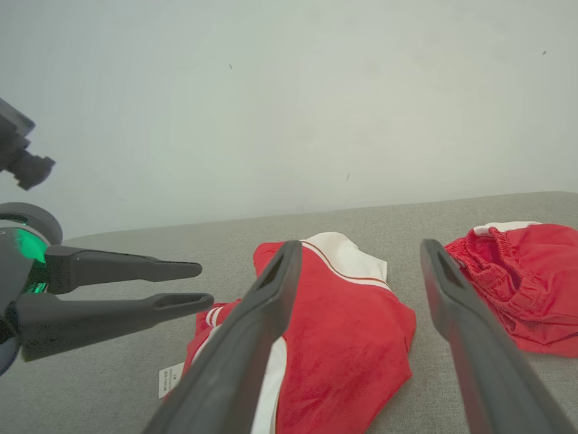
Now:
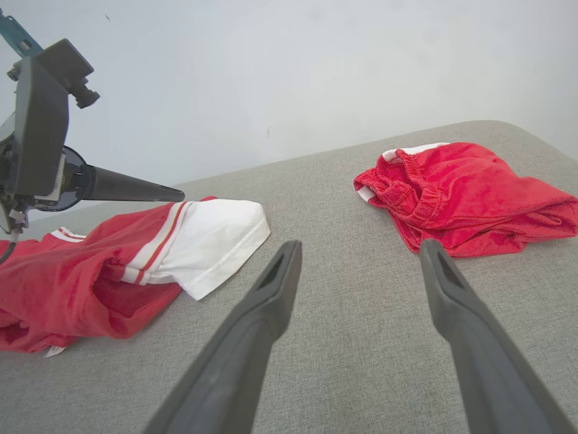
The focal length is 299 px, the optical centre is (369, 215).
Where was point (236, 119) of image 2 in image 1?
[322, 162]
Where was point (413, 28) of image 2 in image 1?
[502, 96]
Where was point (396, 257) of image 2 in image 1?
hidden
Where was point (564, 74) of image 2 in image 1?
out of view
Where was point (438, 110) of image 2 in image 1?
[517, 174]
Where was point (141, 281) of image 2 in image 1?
hidden
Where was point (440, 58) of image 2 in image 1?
[525, 125]
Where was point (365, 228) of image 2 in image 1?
hidden
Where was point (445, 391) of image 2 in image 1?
out of view
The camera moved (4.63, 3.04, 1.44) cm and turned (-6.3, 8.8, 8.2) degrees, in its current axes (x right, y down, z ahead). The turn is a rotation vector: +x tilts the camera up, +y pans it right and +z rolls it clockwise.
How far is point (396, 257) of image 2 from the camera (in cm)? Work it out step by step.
Same point in image 1: hidden, so can't triangulate
Estimated depth: about 26.7 cm
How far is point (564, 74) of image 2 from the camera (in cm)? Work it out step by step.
Same point in image 1: out of view, so can't triangulate
Estimated depth: about 64.6 cm
